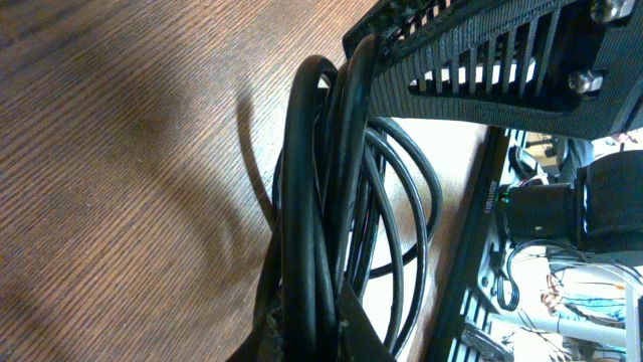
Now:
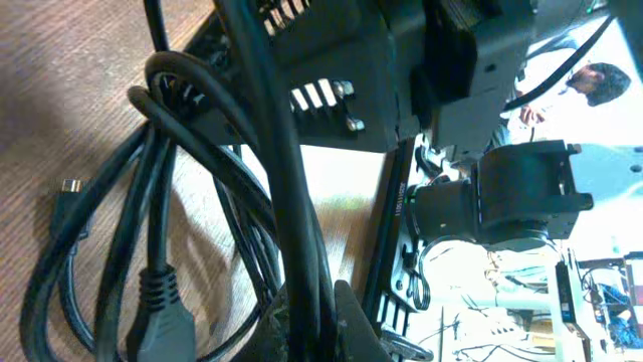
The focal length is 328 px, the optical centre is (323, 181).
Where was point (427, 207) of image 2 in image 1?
[521, 208]
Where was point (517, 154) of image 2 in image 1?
[638, 161]
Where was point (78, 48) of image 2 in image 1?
[241, 21]
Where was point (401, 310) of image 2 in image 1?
[482, 307]
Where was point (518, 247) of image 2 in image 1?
[630, 261]
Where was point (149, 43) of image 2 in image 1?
[291, 21]
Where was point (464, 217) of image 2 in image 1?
[564, 223]
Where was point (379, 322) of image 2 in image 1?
[462, 314]
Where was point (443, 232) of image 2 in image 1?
[537, 236]
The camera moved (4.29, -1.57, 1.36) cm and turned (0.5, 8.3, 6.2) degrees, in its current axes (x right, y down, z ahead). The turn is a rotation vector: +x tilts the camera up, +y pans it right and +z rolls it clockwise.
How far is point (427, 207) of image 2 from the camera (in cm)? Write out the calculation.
In image 1: (521, 208)
Lens distortion: small
Corrected for the turn = (521, 208) rotated by (-0.5, -8.3, -6.2) degrees = (463, 191)
Parallax in x = 463 − 427 = 36 px
Pixels from centre = 463 − 323 = 140 px
Depth = (focal length × move right − pixels from centre × move ahead) ÷ parallax = (328 × 4.29 − 140 × 1.36) ÷ 36 = (1407.12 − 190.4) ÷ 36 = 1216.72 ÷ 36 = 33.8 cm
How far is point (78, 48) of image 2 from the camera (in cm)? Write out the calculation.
In image 1: (241, 21)
Lens distortion: small
Corrected for the turn = (241, 21) rotated by (-0.5, -8.3, -6.2) degrees = (171, 29)
Parallax in x = 171 − 78 = 93 px
Pixels from centre = 171 − 323 = -152 px
Depth = (focal length × move right − pixels from centre × move ahead) ÷ parallax = (328 × 4.29 − (-152) × 1.36) ÷ 93 = (1407.12 − (-206.72)) ÷ 93 = 1613.84 ÷ 93 = 17.4 cm
